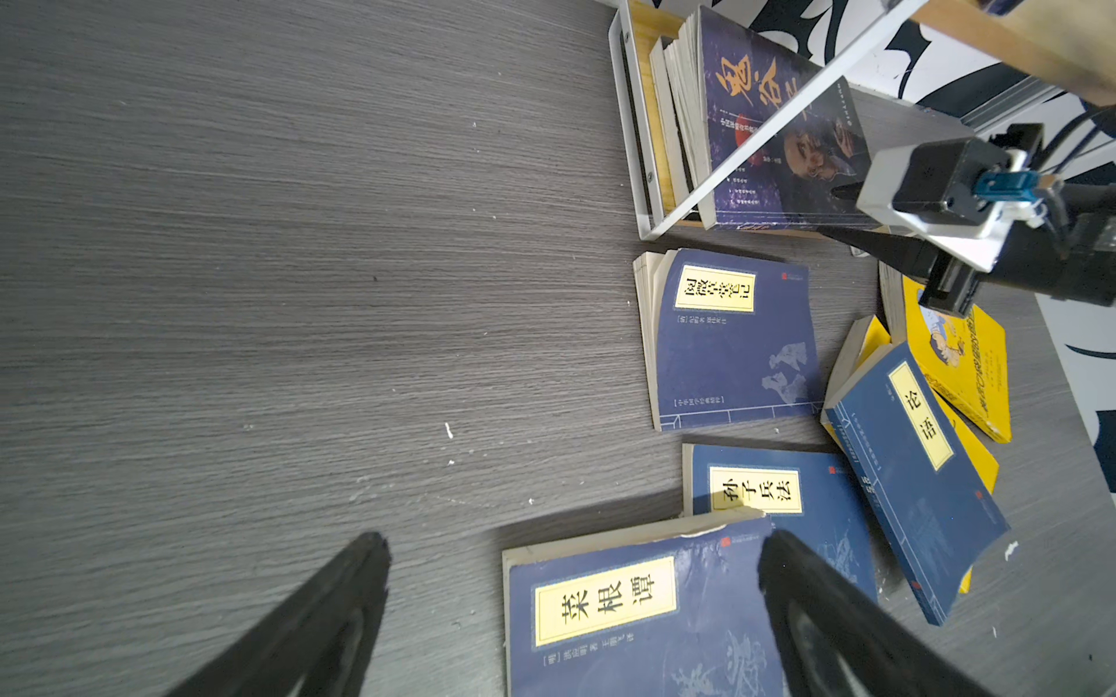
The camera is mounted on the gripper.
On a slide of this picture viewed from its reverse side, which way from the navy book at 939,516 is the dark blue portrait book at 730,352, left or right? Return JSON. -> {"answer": "right"}
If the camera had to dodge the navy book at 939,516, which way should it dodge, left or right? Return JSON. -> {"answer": "left"}
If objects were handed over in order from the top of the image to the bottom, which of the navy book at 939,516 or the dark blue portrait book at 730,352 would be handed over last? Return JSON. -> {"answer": "the navy book"}
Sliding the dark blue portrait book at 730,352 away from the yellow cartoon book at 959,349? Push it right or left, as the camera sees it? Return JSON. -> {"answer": "left"}
